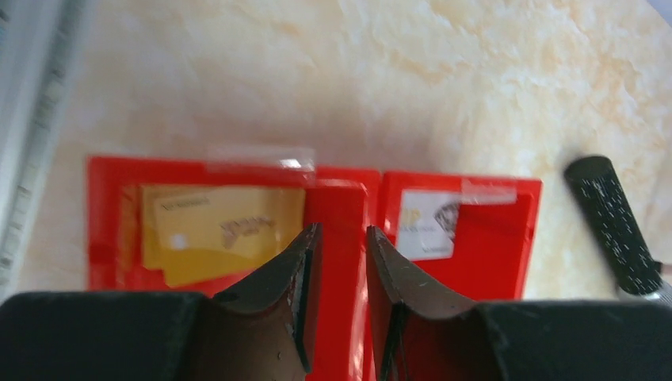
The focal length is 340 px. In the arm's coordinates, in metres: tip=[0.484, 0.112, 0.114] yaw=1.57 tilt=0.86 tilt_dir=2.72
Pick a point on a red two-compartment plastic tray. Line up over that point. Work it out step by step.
Red two-compartment plastic tray: at (353, 202)
Going straight down, the gripper lands at: (288, 208)
Gap right in the image ≈ 0.015 m
Gap up in the image ≈ 0.012 m
Image right, in the arm's axes = (cos(yaw), sin(yaw)) = (cos(1.57), sin(1.57)) = (0.001, 1.000)
Image up, in the arm's axes = (-sin(yaw), cos(yaw)) = (-1.000, 0.001)
Move = gap right * image right + gap up * image up = 0.015 * (0.001, 1.000) + 0.012 * (-1.000, 0.001) = (-0.012, 0.015) m
Goal = tip + move = (0.484, 0.112) + (-0.012, 0.015) = (0.472, 0.127) m
Distance to move = sqrt((-0.012)^2 + 0.015^2) = 0.019 m
Lined up before the move (within 0.02 m)? 0.019 < 0.02, so yes
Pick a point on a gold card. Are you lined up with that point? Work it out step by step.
Gold card: at (227, 226)
Going straight down, the gripper lands at: (288, 208)
Gap right in the image ≈ -0.038 m
Gap up in the image ≈ -0.008 m
Image right, in the arm's axes = (cos(yaw), sin(yaw)) = (cos(1.57), sin(1.57)) = (0.001, 1.000)
Image up, in the arm's axes = (-sin(yaw), cos(yaw)) = (-1.000, 0.001)
Move = gap right * image right + gap up * image up = -0.038 * (0.001, 1.000) + (-0.008) * (-1.000, 0.001) = (0.008, -0.038) m
Goal = tip + move = (0.484, 0.112) + (0.008, -0.038) = (0.492, 0.074) m
Distance to move = sqrt(0.008^2 + (-0.038)^2) = 0.039 m
Lined up (within 0.02 m)? 0.039 >= 0.02, so no
